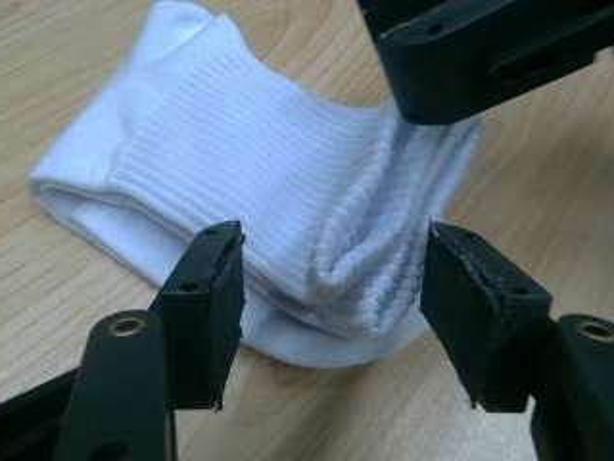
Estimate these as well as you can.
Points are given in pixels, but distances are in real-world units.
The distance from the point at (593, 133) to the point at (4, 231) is 0.25 metres.
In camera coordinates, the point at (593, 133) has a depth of 0.20 metres.
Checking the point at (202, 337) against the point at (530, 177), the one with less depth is the point at (202, 337).
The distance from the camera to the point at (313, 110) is 0.14 metres.
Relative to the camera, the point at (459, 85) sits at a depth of 0.09 metres.
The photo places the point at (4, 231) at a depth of 0.14 metres.
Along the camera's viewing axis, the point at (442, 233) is 0.09 metres out.
